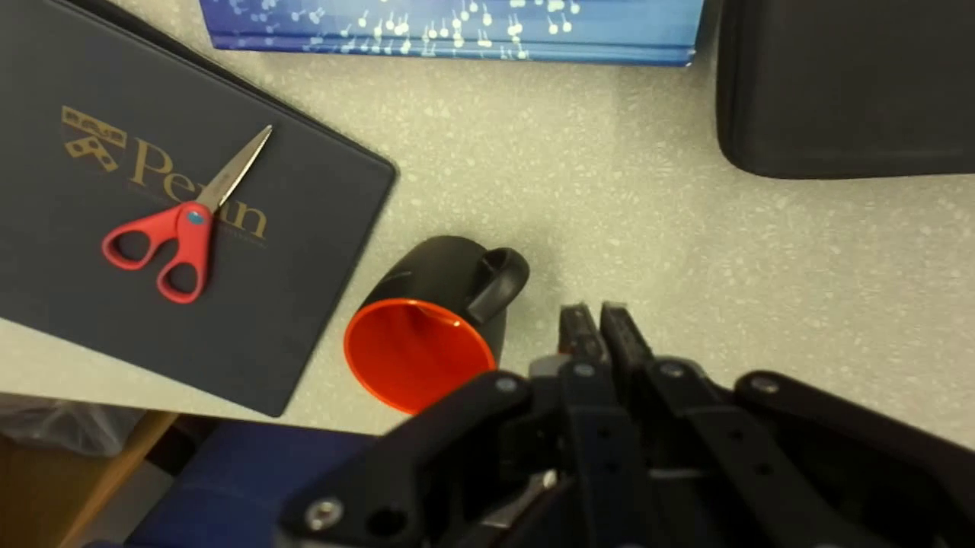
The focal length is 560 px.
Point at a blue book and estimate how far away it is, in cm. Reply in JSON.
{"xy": [587, 31], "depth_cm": 24.6}
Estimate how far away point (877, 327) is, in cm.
34.6
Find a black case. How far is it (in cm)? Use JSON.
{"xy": [848, 73], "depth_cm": 22.1}
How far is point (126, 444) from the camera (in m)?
1.546
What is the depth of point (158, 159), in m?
0.344
